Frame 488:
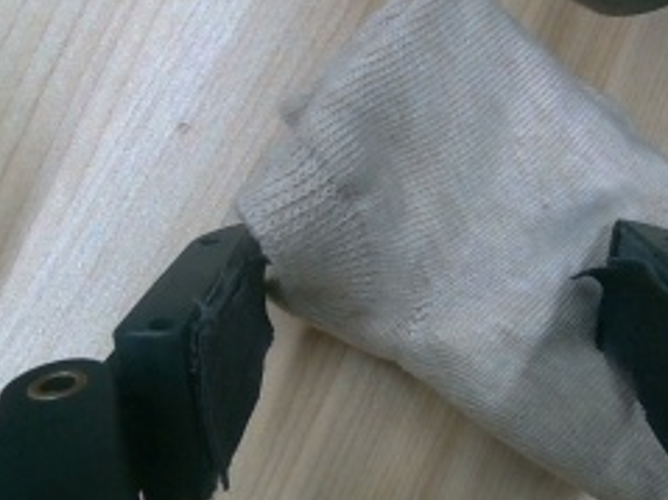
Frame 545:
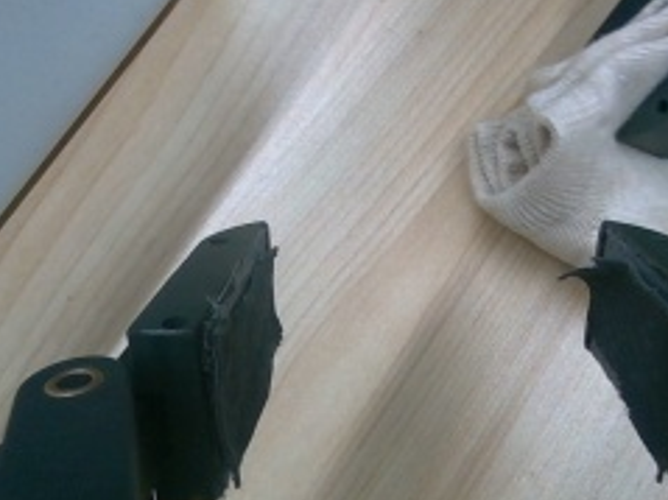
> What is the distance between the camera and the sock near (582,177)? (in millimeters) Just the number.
126
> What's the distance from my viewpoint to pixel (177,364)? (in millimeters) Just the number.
69
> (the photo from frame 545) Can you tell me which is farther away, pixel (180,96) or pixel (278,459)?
pixel (180,96)
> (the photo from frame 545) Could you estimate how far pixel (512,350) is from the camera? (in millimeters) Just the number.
148
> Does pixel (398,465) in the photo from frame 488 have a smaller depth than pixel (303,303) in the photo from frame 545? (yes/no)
yes
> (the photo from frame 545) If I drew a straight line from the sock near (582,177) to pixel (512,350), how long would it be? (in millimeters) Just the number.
47
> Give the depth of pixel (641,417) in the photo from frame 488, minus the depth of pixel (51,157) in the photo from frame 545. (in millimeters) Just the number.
-92
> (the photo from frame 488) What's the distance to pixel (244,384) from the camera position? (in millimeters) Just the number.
80
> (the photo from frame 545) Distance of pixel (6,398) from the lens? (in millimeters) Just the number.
156
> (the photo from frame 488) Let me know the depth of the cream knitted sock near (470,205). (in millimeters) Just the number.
85
